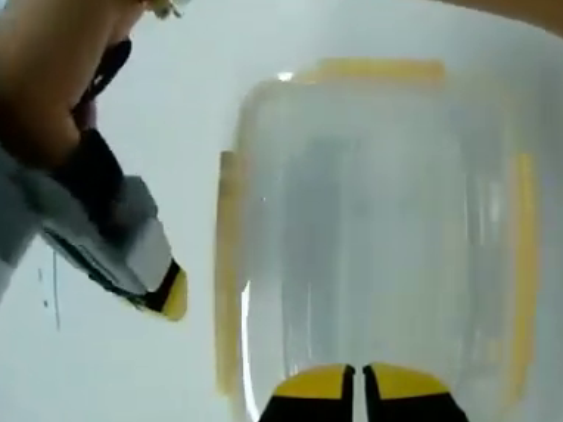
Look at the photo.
Of pixel (254, 158) and pixel (435, 140), the camera is closer to pixel (435, 140).
distance from pixel (435, 140) to the white bench at (127, 369) is roughly 12.7 inches
Subtracting the depth of pixel (492, 382) from that of pixel (180, 416) gives 2.7 inches.
From the lens, pixel (108, 227) is about 3.8 inches away.
The distance of pixel (254, 158) from pixel (444, 132) is about 5.3 inches.
Seen from the camera, the white bench at (127, 369) lies at a depth of 9.5 inches.
The distance from the camera to pixel (386, 186) is 7.5 inches.
The distance between the lens and pixel (444, 132) is 7.2 inches.
